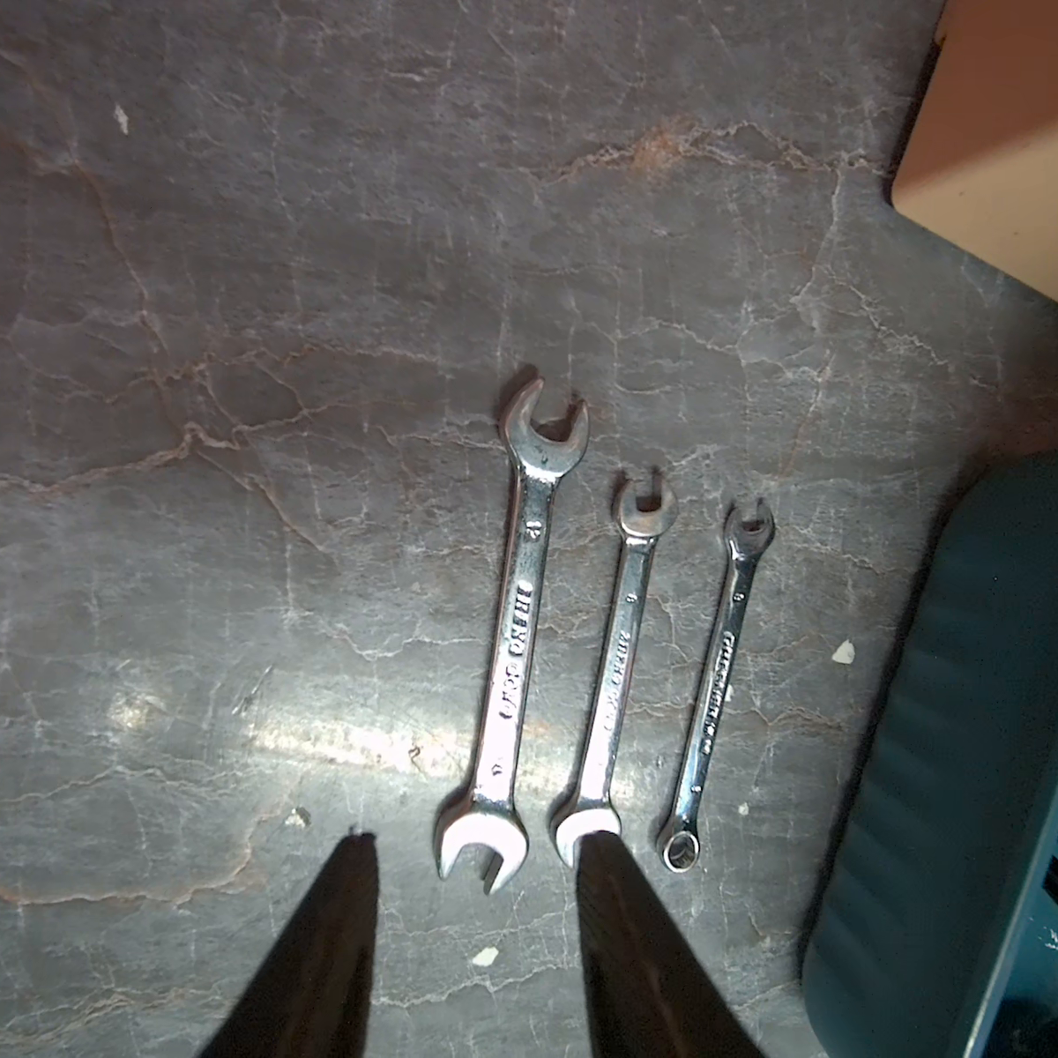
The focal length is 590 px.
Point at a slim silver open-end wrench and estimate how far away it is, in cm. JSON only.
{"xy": [480, 821], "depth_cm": 19.1}
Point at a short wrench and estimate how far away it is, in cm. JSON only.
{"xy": [586, 813], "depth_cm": 19.7}
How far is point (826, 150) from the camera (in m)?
0.184
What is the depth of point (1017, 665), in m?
0.164
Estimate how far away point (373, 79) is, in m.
0.156
